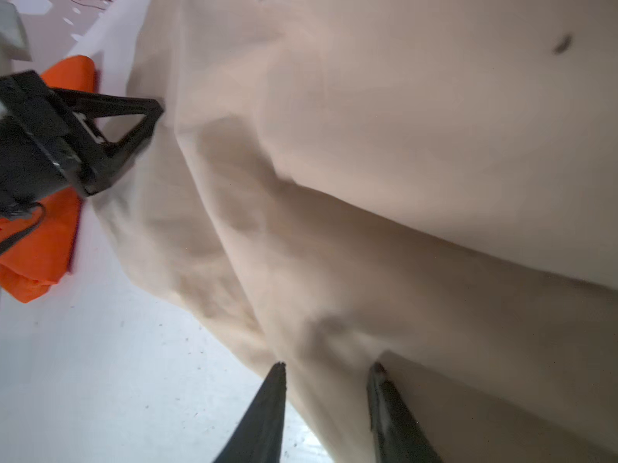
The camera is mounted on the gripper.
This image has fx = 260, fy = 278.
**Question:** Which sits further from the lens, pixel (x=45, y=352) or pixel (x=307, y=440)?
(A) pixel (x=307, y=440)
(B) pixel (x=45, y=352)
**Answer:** B

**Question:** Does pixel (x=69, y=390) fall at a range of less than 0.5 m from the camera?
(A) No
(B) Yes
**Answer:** B

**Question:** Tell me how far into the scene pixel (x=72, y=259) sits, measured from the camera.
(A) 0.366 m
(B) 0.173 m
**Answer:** A

